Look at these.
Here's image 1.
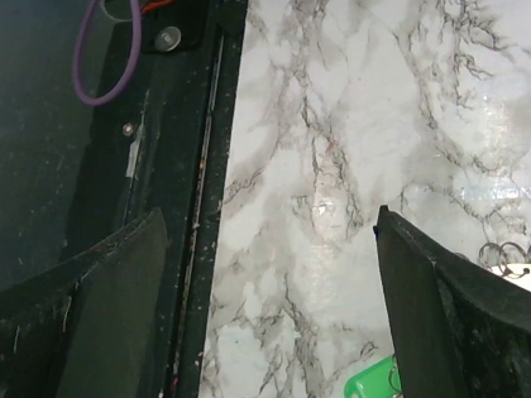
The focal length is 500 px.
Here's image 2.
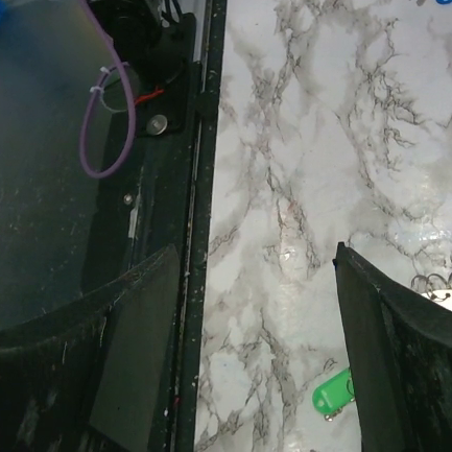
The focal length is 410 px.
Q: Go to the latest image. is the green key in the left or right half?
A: right
